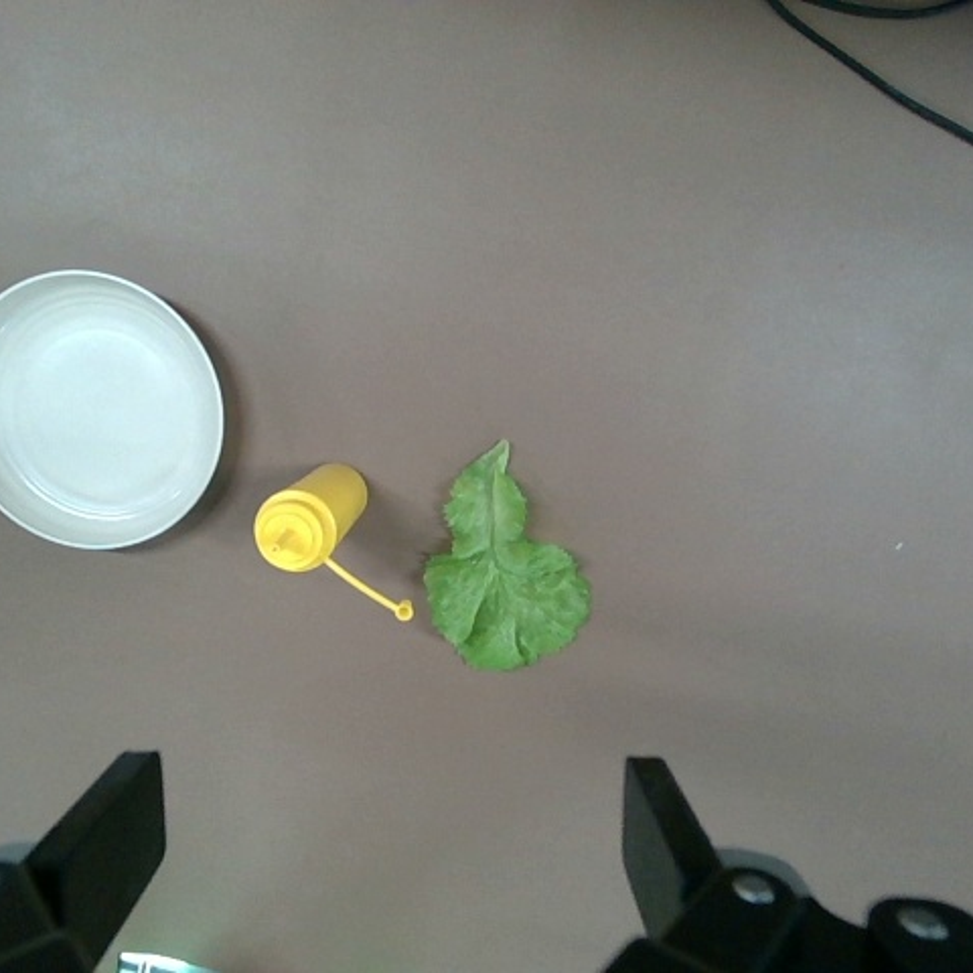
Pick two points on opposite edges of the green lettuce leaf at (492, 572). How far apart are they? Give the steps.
True span ≈ 13.9 cm
Opposite edges: (450, 498), (540, 657)
Span in pixels = sqrt((540 - 450)^2 + (657 - 498)^2) = 183 px
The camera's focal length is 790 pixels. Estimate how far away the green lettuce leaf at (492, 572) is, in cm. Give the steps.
Depth = focal length * true span / span in pixels = 790 * 13.9 / 183 = 60.0 cm
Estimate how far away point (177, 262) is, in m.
0.560
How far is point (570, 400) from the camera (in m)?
0.568
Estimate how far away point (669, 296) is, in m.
0.552
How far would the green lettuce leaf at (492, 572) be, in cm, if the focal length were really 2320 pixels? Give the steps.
Depth = focal length * true span / span in pixels = 2320 * 13.9 / 183 = 176.2 cm
